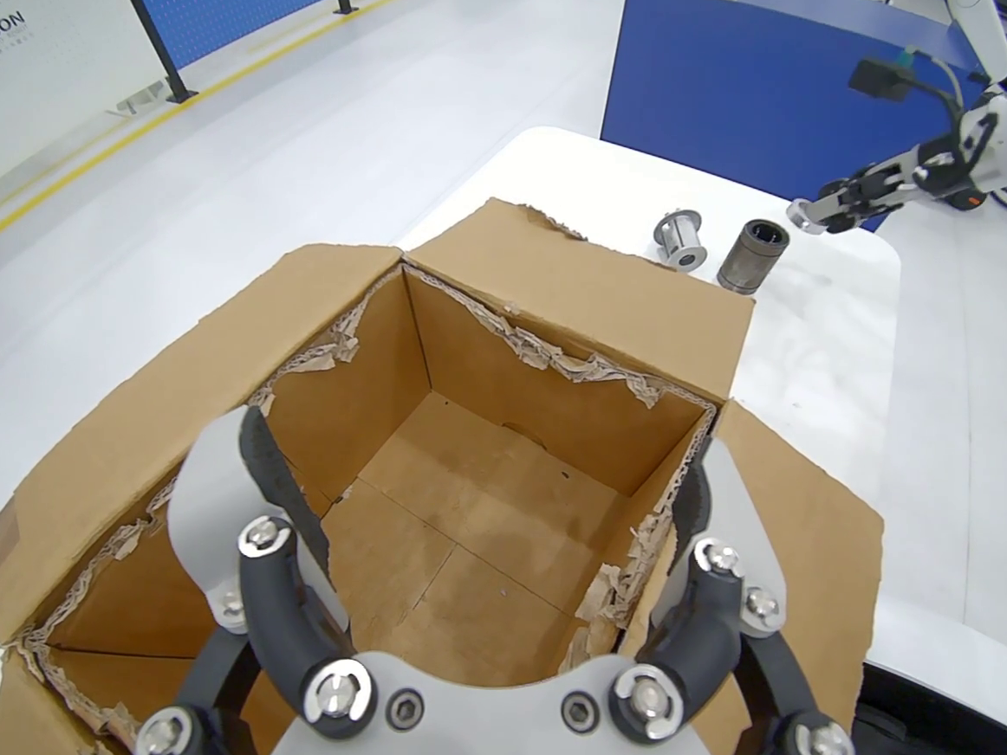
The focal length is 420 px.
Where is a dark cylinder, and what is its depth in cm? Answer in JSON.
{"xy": [760, 242], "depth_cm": 43.9}
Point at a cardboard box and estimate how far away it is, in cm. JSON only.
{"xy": [490, 411], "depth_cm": 38.5}
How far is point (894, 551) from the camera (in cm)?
100.4
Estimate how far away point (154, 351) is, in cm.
128.8
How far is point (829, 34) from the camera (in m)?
0.605
